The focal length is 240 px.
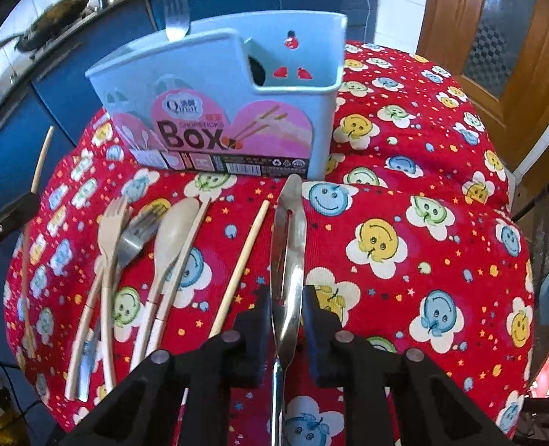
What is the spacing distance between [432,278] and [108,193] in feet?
0.902

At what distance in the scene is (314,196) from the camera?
0.154m

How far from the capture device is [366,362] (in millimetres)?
62

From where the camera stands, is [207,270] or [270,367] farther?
[207,270]

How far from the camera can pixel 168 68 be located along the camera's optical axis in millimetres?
102

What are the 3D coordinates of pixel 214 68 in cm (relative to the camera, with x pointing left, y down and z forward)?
(3.2, -8.1, 10.1)

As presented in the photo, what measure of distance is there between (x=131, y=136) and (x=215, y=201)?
0.098 m

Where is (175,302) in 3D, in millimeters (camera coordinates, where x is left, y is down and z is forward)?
(61, 48, 129)

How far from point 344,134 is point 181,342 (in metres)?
0.201

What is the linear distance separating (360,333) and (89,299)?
0.189 m

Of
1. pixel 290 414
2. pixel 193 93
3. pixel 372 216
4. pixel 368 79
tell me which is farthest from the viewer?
pixel 368 79

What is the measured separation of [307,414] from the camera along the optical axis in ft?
0.298

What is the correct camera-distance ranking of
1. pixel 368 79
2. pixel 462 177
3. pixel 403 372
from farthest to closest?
pixel 368 79
pixel 462 177
pixel 403 372

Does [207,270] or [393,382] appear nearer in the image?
[393,382]

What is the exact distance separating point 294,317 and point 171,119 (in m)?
0.147

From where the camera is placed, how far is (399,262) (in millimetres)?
126

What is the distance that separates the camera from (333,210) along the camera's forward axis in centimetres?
14.7

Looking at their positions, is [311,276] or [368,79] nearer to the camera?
[311,276]

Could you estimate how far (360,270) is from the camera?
12.7 centimetres

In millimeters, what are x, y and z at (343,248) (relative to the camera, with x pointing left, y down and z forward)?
(-41, 15, 135)

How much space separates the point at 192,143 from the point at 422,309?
18.6cm

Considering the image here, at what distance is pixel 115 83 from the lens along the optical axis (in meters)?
0.115

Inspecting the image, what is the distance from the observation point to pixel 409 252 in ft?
0.419
